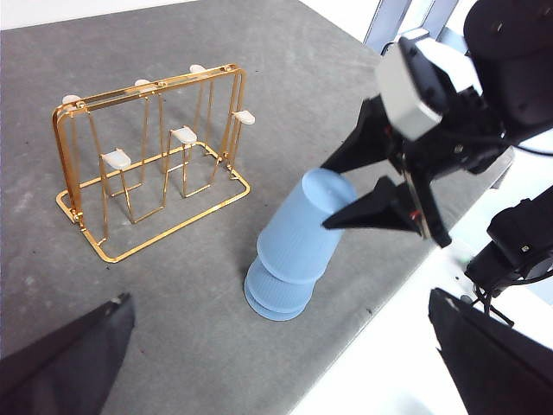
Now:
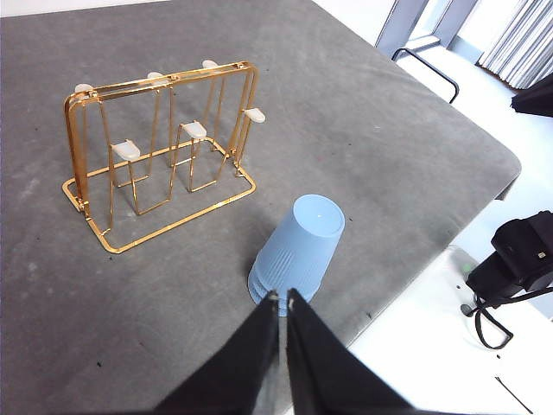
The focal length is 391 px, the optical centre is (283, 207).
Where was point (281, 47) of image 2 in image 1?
[269, 47]
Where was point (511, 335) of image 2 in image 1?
[512, 323]
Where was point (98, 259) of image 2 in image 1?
[95, 270]
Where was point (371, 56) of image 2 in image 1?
[359, 52]
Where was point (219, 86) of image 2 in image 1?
[207, 89]
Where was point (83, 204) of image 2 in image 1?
[77, 215]
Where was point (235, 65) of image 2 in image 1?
[222, 68]
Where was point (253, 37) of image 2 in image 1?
[240, 39]
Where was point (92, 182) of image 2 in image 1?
[86, 193]
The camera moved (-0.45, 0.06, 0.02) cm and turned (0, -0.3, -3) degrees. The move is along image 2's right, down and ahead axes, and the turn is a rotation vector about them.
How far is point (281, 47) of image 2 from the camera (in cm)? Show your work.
Match in image 1: (269, 47)
Lens distortion: small
Without the rotation = (269, 47) rotated by (0, 0.3, 3) degrees = (279, 47)
Shift in x = 279 - 281 = -2 px, too small to triangulate
Estimated depth ~ 91.8 cm
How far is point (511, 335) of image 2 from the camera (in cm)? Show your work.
Match in image 1: (512, 323)
Lens distortion: small
Without the rotation = (512, 323) rotated by (0, 0.3, 3) degrees = (508, 335)
Shift in x = 508 - 511 = -3 px, too small to triangulate
Estimated depth ~ 55.2 cm
